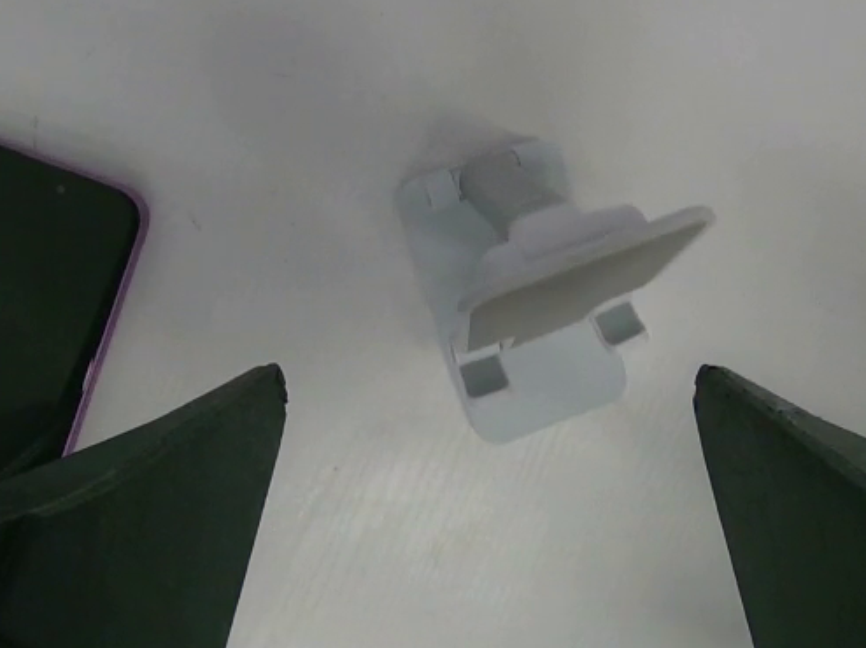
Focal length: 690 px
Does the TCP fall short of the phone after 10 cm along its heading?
Nope
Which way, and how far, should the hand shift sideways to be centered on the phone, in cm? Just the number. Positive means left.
15.1
